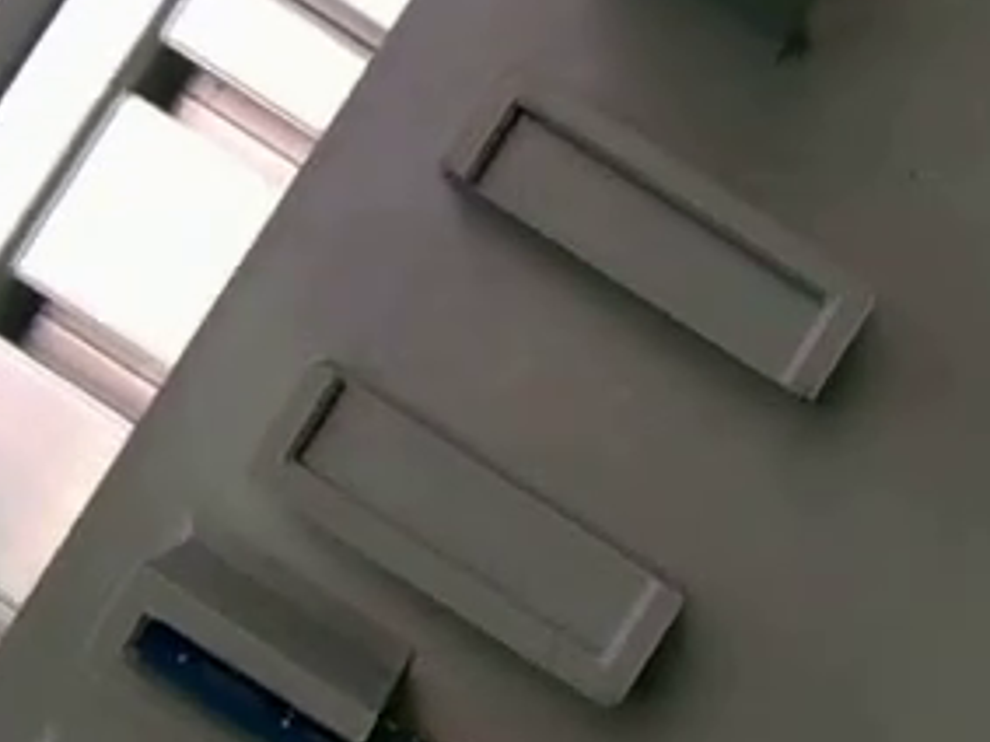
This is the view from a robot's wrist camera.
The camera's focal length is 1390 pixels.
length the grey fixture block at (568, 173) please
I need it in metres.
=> 0.056
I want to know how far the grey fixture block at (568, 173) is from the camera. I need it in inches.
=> 7.2
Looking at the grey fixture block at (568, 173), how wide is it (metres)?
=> 0.018
